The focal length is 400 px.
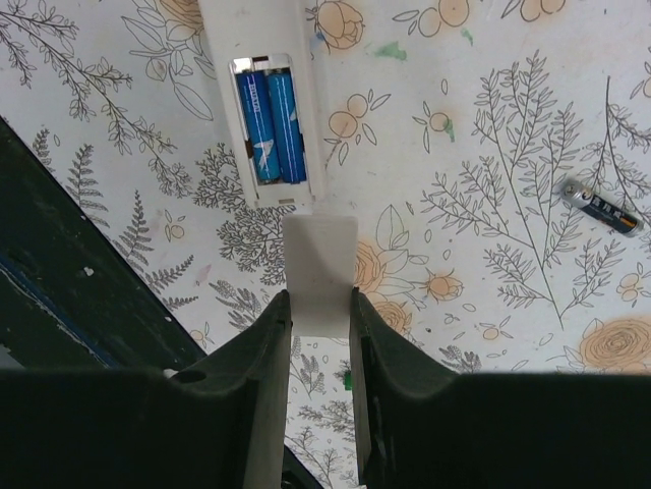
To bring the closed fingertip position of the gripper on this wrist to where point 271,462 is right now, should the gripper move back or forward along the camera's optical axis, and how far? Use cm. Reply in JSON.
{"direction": "back", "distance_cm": 7.1}

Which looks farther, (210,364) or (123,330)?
(123,330)

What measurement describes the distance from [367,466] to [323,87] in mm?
144

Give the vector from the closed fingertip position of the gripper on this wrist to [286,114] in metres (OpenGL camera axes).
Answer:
(-0.014, 0.071, -0.005)

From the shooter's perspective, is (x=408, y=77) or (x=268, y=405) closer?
(x=268, y=405)

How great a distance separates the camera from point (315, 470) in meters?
0.321

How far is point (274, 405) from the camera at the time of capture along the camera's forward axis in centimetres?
8.0

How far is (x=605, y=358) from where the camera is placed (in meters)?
0.243

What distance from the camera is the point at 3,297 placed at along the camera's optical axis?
0.777 ft

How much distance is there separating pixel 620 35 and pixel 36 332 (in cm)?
34.2

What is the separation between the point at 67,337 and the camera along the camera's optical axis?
0.824 ft

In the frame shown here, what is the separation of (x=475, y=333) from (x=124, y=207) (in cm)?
20.8

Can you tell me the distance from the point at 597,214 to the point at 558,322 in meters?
0.075

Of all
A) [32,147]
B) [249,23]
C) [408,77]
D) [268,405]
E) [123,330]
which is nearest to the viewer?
[268,405]

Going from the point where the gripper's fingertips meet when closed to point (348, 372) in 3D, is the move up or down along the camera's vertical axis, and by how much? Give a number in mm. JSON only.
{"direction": "down", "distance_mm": 61}

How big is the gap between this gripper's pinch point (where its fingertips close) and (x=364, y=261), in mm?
69

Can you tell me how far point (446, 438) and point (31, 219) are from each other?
0.807ft

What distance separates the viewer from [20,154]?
193mm

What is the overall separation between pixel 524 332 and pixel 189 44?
230 millimetres

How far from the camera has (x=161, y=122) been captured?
179 mm

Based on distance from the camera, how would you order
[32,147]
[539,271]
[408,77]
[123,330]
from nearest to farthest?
1. [408,77]
2. [32,147]
3. [539,271]
4. [123,330]

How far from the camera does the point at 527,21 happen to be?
0.502 feet

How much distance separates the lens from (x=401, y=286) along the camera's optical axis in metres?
0.222

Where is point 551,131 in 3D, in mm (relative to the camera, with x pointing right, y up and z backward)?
(99, 51, -174)

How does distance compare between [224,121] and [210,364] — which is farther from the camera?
[224,121]

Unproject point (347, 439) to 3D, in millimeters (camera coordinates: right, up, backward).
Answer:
(16, -142, -297)

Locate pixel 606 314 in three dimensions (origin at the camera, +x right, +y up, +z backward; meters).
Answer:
(0.160, -0.037, -0.226)
